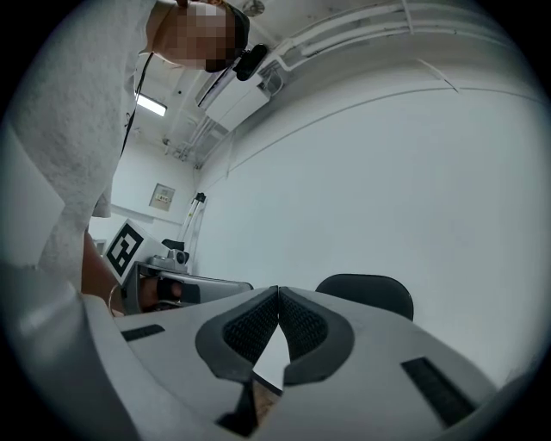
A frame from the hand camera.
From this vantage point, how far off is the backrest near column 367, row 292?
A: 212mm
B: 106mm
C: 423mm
C
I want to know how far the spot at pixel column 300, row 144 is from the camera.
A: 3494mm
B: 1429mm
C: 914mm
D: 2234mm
C
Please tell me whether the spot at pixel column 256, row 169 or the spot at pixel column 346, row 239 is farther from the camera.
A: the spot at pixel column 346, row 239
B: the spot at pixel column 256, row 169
B
